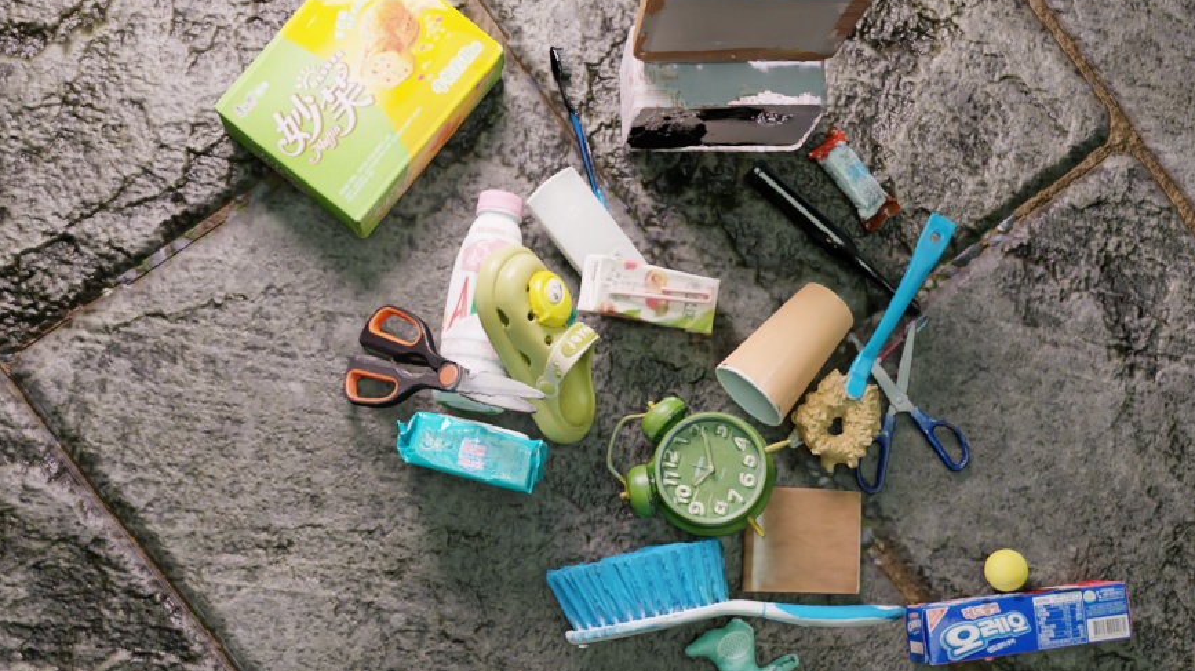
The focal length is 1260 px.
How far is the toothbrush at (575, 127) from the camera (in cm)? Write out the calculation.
Opposite edges: (550, 48), (602, 203)
Physical size parallel to the image plane ≈ 15.3 cm
Size in the image = √((602 − 550)² + (203 − 48)²) = 163 px
Depth = focal length × physical size / size in the image = 1260 × 15.3 / 163 = 118.3 cm
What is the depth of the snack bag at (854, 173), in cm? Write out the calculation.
Opposite edges: (822, 140), (886, 220)
Physical size parallel to the image plane ≈ 9.8 cm
Size in the image = √((886 − 822)² + (220 − 140)²) = 102 px
Depth = focal length × physical size / size in the image = 1260 × 9.8 / 102 = 121.1 cm
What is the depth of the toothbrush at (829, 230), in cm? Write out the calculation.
Opposite edges: (750, 169), (893, 293)
Physical size parallel to the image plane ≈ 18.1 cm
Size in the image = √((893 − 750)² + (293 − 169)²) = 189 px
Depth = focal length × physical size / size in the image = 1260 × 18.1 / 189 = 120.7 cm
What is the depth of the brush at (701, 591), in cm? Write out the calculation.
Opposite edges: (565, 634), (905, 609)
Physical size parallel to the image plane ≈ 30.8 cm
Size in the image = √((905 − 565)² + (634 − 609)²) = 341 px
Depth = focal length × physical size / size in the image = 1260 × 30.8 / 341 = 113.8 cm
